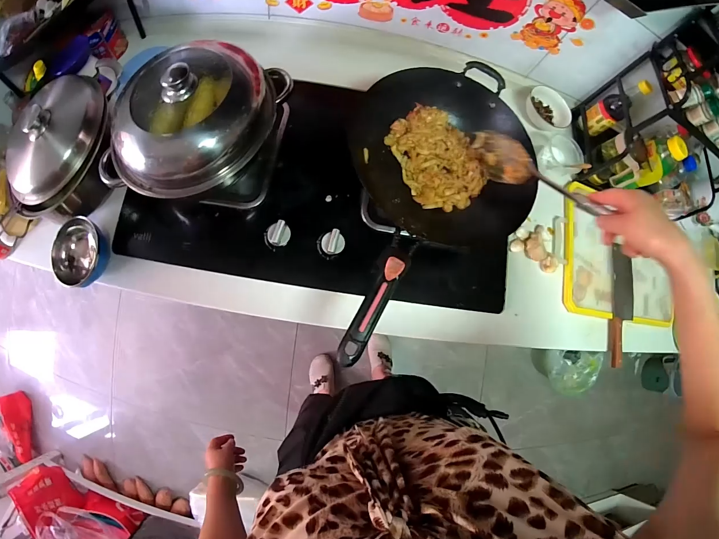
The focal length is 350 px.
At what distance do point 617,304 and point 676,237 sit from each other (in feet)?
1.644

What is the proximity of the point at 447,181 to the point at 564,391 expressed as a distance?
57.5 centimetres

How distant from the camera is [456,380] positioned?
1459mm

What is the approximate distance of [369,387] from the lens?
19.68 inches

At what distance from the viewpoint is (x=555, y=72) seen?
0.626 metres

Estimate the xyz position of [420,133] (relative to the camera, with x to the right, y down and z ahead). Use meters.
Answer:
(0.099, -0.230, 0.560)

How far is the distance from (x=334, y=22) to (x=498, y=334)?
724 mm

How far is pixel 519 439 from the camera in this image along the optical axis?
1507 mm

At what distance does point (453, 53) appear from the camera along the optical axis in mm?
656

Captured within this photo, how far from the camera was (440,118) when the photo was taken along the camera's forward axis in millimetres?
559

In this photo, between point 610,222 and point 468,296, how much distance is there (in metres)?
0.317

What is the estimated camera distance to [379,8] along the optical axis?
1.834ft

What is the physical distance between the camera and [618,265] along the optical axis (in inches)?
25.05

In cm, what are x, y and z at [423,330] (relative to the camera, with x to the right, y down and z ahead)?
(11.2, 10.8, 60.9)

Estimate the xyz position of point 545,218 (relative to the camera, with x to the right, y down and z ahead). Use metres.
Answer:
(0.392, -0.110, 0.669)

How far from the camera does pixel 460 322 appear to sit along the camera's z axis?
605mm

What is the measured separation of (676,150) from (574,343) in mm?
491
